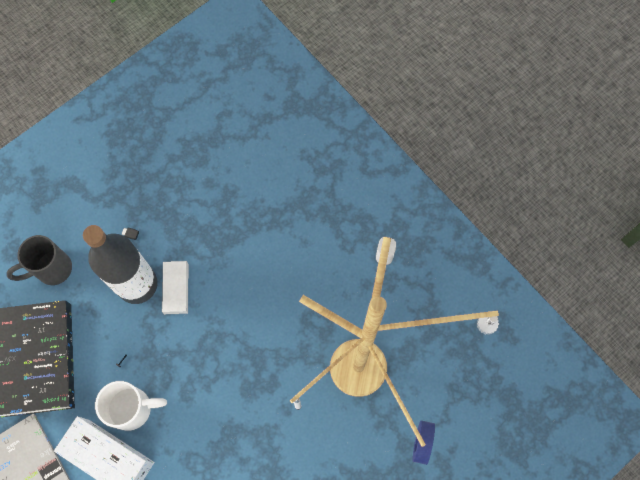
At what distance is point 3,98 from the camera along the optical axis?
2.455 m

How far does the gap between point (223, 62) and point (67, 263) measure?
500 mm

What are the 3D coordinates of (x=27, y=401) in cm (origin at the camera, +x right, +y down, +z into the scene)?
(-50.1, 27.7, 139.4)

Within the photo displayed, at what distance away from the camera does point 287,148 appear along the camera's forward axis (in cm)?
156.8

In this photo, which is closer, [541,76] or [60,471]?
[60,471]

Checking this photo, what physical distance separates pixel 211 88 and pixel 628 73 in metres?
1.462

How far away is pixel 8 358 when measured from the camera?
55.72 inches

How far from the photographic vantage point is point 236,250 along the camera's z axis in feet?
4.948

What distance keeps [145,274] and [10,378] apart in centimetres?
29.7

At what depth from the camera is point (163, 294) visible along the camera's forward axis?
146.2 cm

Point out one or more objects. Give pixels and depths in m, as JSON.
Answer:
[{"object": "mug", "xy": [124, 406], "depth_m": 1.421}, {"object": "box", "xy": [175, 287], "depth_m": 1.466}]

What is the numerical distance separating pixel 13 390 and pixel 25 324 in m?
0.115

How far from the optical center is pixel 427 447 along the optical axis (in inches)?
43.03

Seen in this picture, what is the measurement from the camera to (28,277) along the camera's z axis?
1468mm

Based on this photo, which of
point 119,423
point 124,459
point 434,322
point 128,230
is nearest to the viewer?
point 434,322

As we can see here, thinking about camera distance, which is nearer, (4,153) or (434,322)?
(434,322)

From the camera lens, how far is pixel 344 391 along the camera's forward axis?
1.420m

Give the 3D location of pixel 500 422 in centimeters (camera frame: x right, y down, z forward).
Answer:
(31.4, 31.8, 141.6)
